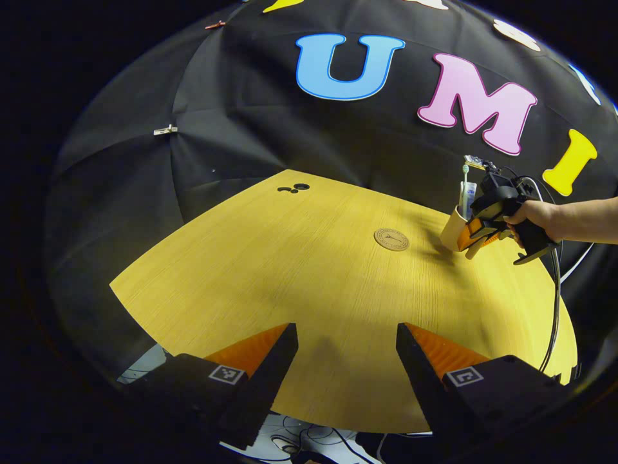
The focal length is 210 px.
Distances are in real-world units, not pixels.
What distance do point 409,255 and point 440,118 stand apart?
0.469 metres

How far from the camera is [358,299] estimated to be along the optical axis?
0.314m

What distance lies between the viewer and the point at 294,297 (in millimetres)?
312

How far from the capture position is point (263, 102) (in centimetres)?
56.4

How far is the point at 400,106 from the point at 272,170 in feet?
1.691

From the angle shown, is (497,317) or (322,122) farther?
(322,122)

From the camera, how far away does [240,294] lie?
0.993 ft

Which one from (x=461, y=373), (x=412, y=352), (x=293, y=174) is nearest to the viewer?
(x=461, y=373)

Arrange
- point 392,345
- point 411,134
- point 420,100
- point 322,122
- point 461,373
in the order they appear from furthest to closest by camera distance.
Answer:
point 322,122, point 411,134, point 420,100, point 392,345, point 461,373

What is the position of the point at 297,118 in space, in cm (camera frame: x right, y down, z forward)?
(-5.7, -42.4, 59.0)

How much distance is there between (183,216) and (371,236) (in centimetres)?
67.0

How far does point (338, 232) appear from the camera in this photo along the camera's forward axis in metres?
0.476

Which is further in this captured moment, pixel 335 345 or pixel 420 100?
pixel 420 100

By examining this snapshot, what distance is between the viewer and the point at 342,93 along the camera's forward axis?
477 mm

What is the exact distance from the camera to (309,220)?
0.509 meters

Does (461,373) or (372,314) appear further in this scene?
(372,314)

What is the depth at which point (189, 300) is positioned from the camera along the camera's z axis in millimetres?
276

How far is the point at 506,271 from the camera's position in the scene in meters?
0.371

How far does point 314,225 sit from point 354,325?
0.937ft

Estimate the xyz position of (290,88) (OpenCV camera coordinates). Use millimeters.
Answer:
(-90, -520, 514)

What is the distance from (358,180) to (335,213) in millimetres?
241

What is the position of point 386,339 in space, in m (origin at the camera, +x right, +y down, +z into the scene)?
(0.106, 0.180, 0.249)

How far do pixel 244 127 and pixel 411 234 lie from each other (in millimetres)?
683
